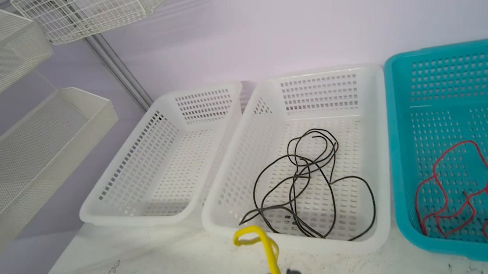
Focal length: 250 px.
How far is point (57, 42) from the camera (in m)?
0.46
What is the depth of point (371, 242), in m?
0.28
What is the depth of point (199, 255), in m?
0.45
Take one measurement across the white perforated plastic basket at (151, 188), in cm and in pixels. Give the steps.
Actual size ≈ 35.1 cm
Opposite edges: (129, 225), (224, 83)
Size in the image = √((224 − 129)² + (225 − 83)²) = 171 px
